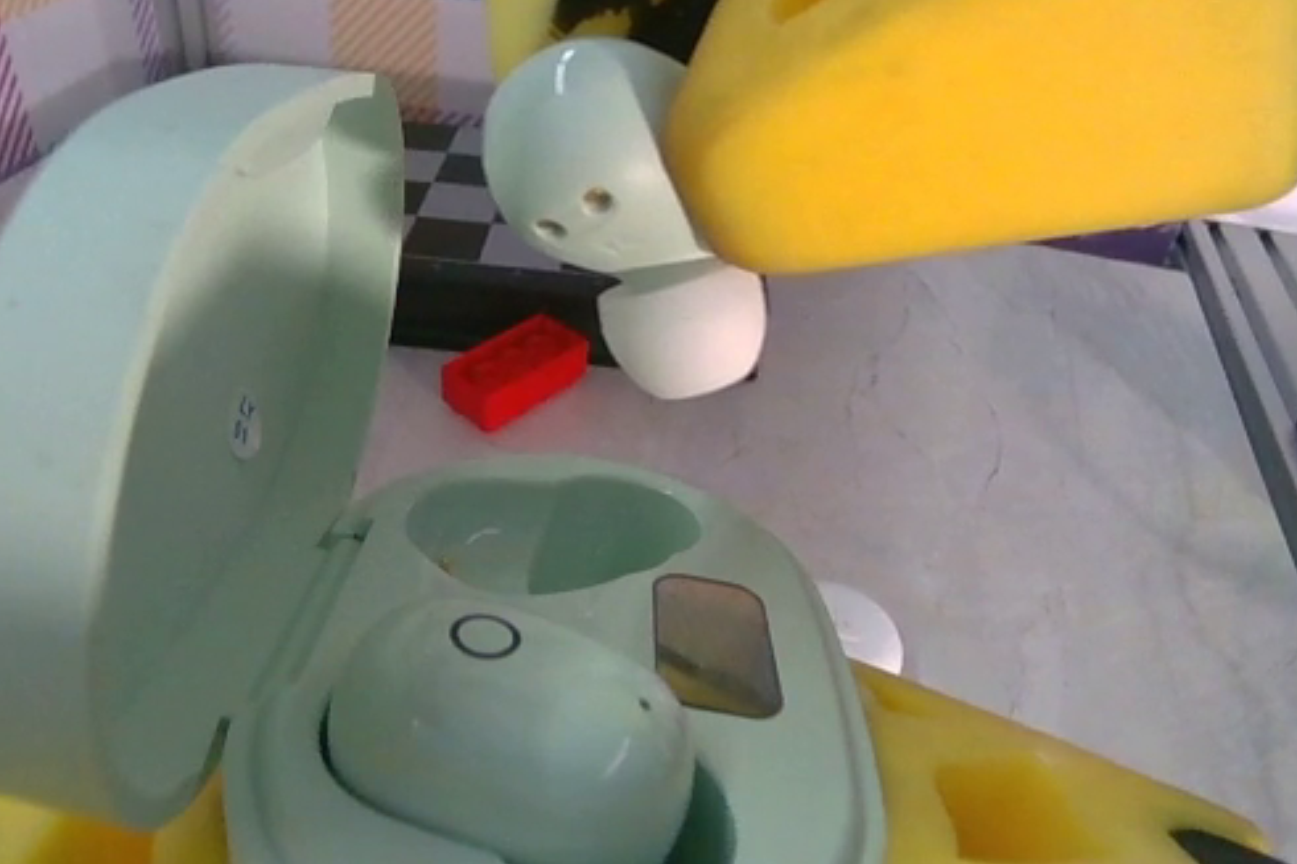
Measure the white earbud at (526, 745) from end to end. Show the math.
True size ≈ 2.1 cm
Opposite edges: (349, 657), (680, 822)
Size in the image = √((680 − 349)² + (822 − 657)²) = 370 px
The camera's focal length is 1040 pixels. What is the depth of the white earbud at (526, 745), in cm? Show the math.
Depth = focal length × true size / size in the image = 1040 × 2.1 / 370 = 5.9 cm
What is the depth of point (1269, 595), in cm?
39.9
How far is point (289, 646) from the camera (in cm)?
6.8
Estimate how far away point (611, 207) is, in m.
0.073
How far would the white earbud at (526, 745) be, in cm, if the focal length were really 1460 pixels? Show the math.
Depth = focal length × true size / size in the image = 1460 × 2.1 / 370 = 8.3 cm
